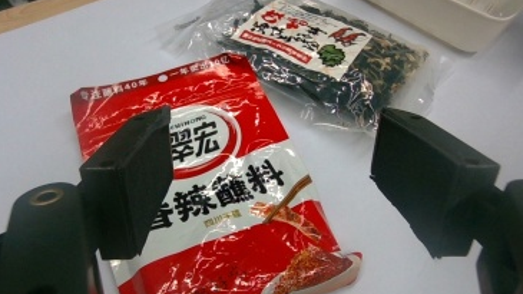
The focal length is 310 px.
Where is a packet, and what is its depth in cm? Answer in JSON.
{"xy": [334, 62], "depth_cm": 29.0}
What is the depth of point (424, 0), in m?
0.36
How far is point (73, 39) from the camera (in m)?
0.32
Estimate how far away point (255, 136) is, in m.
0.26
